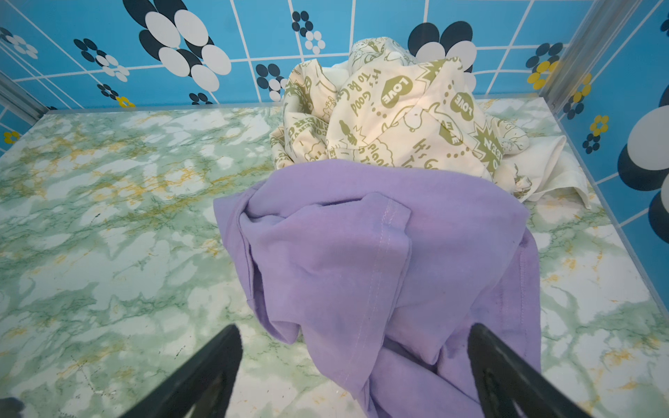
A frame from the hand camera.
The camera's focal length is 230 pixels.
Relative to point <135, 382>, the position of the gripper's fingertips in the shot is higher.
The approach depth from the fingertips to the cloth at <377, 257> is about 8 centimetres.
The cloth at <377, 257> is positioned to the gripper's right.
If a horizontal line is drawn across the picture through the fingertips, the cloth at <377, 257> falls above it.
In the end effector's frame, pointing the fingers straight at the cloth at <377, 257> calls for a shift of 2 centimetres right and 3 centimetres down.
